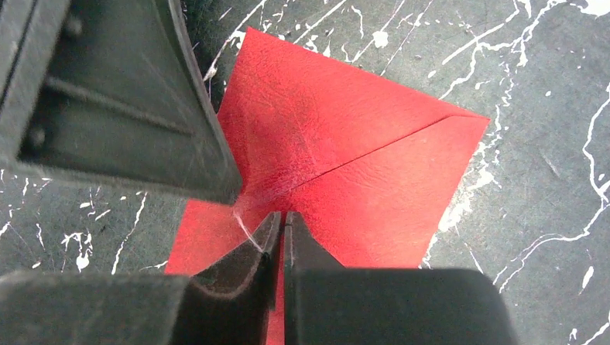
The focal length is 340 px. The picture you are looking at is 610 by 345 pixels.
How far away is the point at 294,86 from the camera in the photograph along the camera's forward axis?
5.72 inches

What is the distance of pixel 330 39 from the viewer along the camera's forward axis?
14.4 centimetres

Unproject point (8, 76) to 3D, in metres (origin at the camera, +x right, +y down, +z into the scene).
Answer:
(-0.064, -0.021, 0.071)

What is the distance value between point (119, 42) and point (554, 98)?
0.167 m

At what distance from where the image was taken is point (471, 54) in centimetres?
14.3

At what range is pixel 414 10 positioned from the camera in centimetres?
14.1

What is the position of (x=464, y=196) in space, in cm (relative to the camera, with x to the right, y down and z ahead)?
(7.1, 1.1, 15.0)

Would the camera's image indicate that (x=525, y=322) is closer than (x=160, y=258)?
Yes

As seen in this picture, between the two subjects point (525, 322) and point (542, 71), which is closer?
point (525, 322)

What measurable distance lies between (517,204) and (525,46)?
0.222 ft

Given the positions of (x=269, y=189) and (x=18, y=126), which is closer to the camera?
(x=18, y=126)

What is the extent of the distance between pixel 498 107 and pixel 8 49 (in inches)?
6.46

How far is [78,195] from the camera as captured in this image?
0.508 ft

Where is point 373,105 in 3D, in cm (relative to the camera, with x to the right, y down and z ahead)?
(2.9, -2.9, 14.5)

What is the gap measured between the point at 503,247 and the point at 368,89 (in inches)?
3.72

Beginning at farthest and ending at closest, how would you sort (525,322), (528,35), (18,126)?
1. (528,35)
2. (18,126)
3. (525,322)

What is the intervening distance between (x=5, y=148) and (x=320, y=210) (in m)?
0.109

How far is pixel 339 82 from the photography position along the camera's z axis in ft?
0.475

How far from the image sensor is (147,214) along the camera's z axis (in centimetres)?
15.5

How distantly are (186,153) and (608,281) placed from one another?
0.632 feet

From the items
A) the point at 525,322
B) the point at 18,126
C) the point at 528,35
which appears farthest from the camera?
the point at 528,35

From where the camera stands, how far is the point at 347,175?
0.148m

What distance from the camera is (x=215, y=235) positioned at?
155 mm
